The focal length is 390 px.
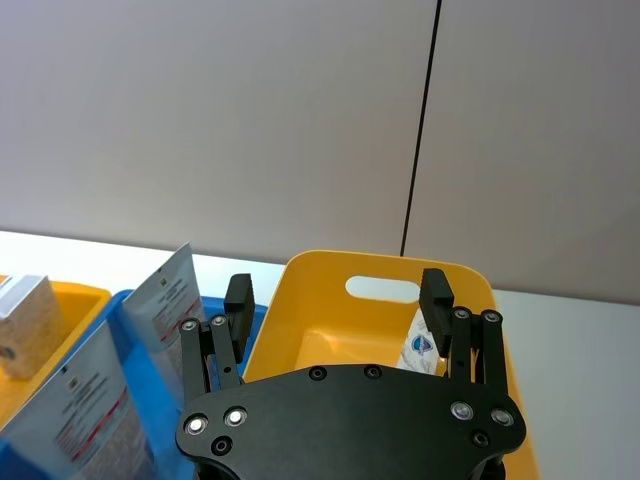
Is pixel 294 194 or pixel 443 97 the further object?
pixel 294 194

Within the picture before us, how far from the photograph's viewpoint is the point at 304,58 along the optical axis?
416mm

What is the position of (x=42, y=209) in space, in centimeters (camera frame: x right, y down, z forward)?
(-43.9, -4.5, 61.1)

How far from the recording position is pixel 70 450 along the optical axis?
0.773 ft

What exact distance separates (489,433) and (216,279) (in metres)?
0.48

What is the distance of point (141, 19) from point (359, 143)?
0.27 meters

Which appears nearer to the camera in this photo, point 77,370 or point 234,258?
point 77,370

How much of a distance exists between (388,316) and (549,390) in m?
0.19

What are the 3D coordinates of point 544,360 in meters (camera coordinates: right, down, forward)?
(0.256, 0.140, 0.447)

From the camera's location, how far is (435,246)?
0.53 m

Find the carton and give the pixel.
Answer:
(429, 345)

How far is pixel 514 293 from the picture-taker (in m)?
0.54

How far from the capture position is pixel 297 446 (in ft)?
0.33

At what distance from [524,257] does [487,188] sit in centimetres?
12.0

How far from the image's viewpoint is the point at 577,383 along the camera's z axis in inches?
16.70

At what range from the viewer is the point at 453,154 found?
452mm

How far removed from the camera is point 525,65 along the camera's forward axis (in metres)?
0.39

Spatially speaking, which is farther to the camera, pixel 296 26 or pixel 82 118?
pixel 82 118
